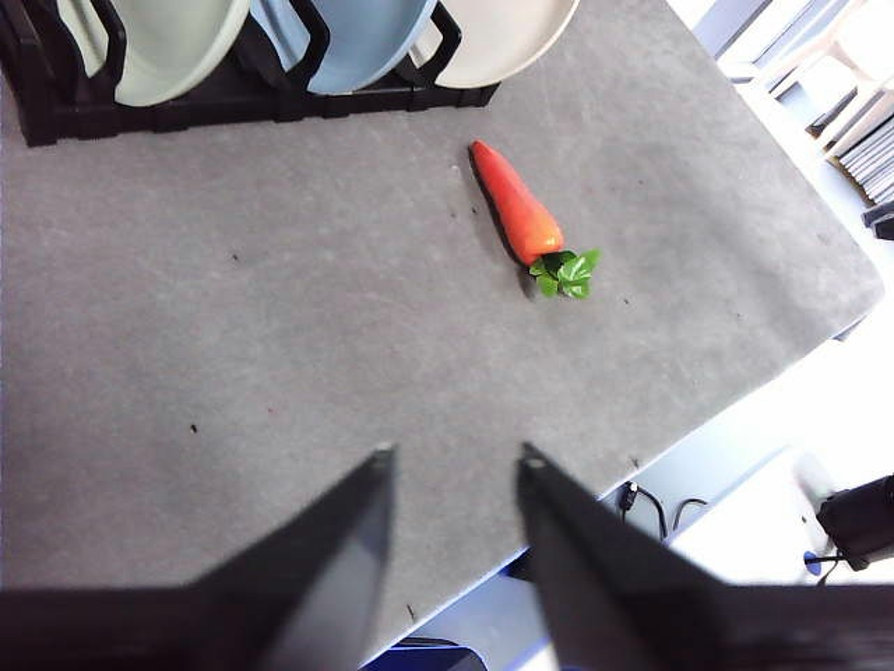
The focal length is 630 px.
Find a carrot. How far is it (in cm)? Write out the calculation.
Location: (535, 236)
Opposite edges: (481, 183), (589, 289)
Apparent size = √((589 − 481)² + (289 − 183)²) = 151 px
True size ≈ 13.8 cm
Distance from the camera = focal length × true size ÷ apparent size = 630 × 13.8 ÷ 151 = 57.6 cm
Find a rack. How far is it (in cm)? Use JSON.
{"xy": [63, 104], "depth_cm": 39.2}
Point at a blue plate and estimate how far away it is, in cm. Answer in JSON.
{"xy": [373, 34], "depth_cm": 46.5}
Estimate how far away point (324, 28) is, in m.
0.46
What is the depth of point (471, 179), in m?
0.57
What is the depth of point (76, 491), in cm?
31.5
